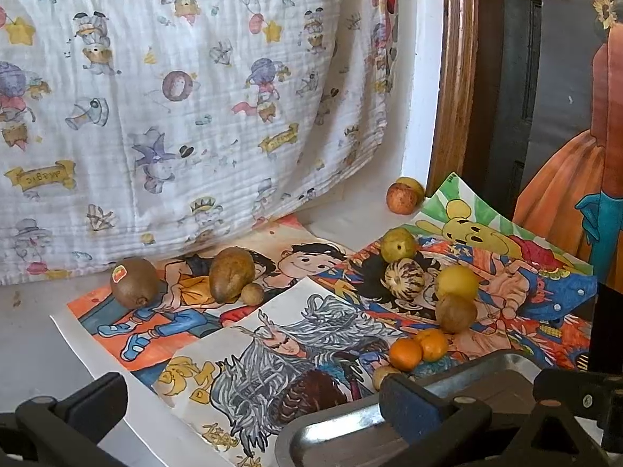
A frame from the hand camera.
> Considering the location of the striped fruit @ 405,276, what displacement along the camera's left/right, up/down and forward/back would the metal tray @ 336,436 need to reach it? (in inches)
Right: 4.7 in, up: 5.1 in and forward: 6.4 in
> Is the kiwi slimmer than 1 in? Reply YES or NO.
NO
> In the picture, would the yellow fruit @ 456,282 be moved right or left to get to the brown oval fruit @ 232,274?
Left
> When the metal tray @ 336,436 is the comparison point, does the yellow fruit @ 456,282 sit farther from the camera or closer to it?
Farther
